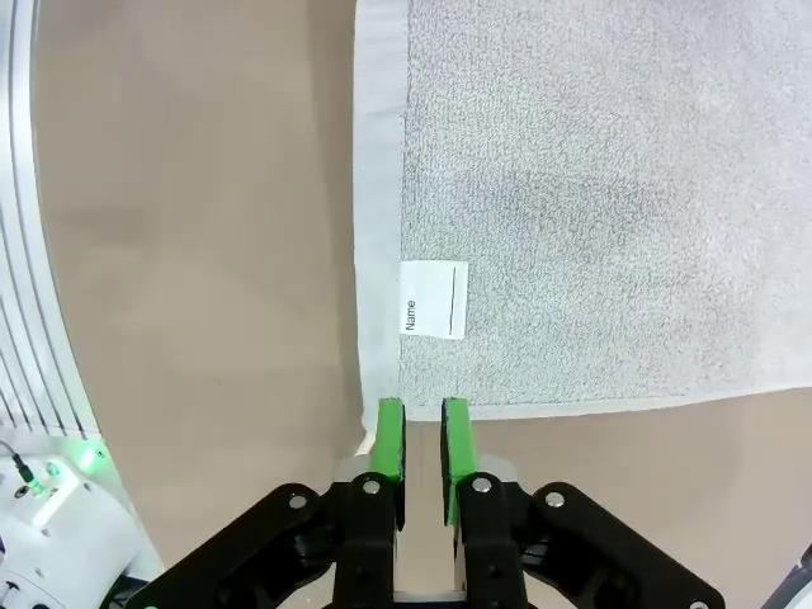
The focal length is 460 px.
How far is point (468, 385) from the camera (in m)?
0.196
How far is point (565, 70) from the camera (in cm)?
14.6
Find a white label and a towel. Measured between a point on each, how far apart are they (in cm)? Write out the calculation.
White label: pixel (433, 284), depth ≈ 17.8 cm
Towel: pixel (607, 155), depth ≈ 15.8 cm
Offset in the image plane ≈ 8.3 cm
Depth offset = 17.8 - 15.8 = 2.0 cm
Straight-line distance = sqrt(offset in the image plane^2 + depth offset^2) = sqrt(8.3^2 + 2.0^2) = 8.5 cm
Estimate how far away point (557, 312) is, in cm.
18.3
